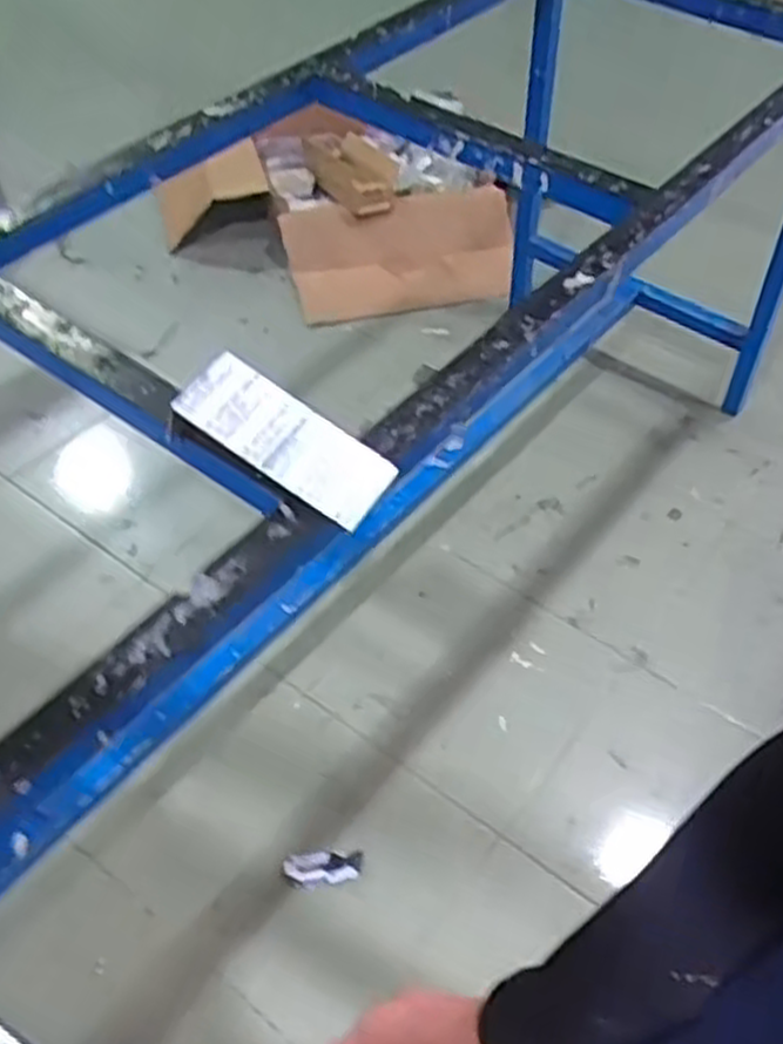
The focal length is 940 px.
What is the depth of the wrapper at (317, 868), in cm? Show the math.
Opposite edges: (281, 871), (363, 864)
Physical size: about 12.3 cm
Apparent size = sqrt((363 - 281)^2 + (871 - 864)^2) = 82 px
Depth = focal length * physical size / apparent size = 940 * 12.3 / 82 = 141.0 cm
